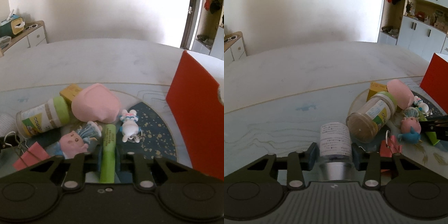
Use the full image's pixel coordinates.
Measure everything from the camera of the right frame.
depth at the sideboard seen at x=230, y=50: 503 millimeters.
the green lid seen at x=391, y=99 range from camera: 184 millimeters.
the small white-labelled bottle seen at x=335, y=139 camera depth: 119 millimeters.
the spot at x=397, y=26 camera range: 2075 millimeters.
